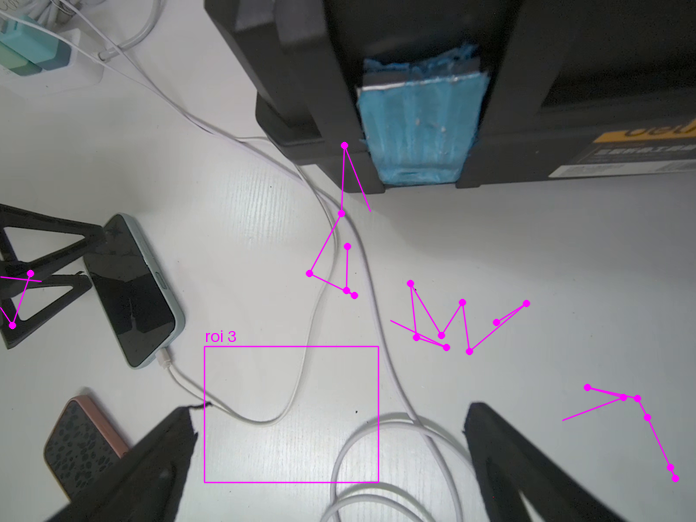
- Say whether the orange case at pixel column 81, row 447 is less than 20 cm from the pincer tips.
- No
